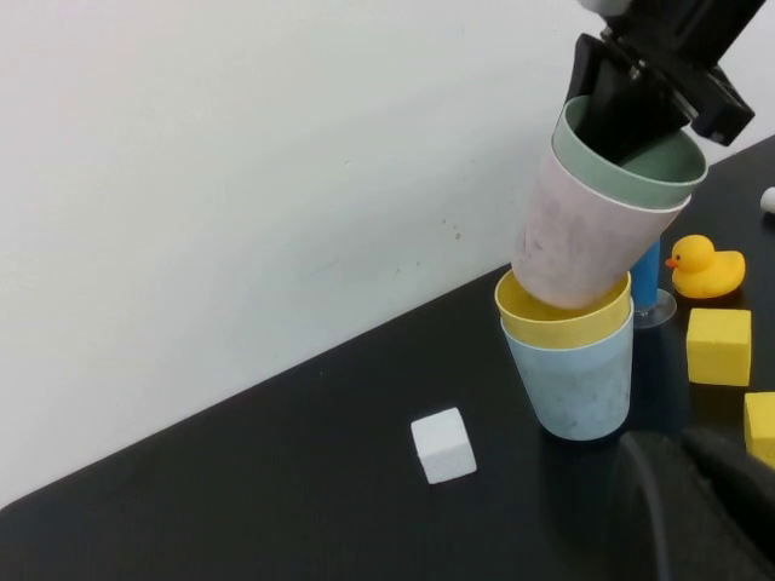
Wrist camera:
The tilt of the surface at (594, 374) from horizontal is 81 degrees.
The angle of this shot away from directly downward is 61 degrees.
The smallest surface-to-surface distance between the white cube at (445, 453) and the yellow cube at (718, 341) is 15.2cm.
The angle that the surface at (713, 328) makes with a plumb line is 89 degrees.
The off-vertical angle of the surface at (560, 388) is 9 degrees.
